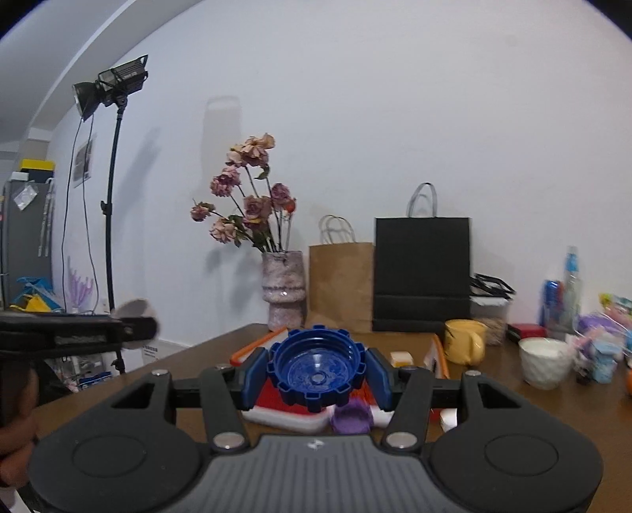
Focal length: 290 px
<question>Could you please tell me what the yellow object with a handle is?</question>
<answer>A yellow mug</answer>
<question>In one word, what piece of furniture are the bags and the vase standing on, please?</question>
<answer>Table</answer>
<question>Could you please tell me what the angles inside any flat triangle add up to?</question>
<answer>The angles inside any flat triangle add up to 180 degrees.</answer>
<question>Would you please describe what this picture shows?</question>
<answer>A gripper holds a round blue ridged object in front of a wooden table with a vase of flowers, paper bags, a mug and other items against a white wall.</answer>
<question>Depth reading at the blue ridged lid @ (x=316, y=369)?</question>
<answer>13.8 centimeters</answer>
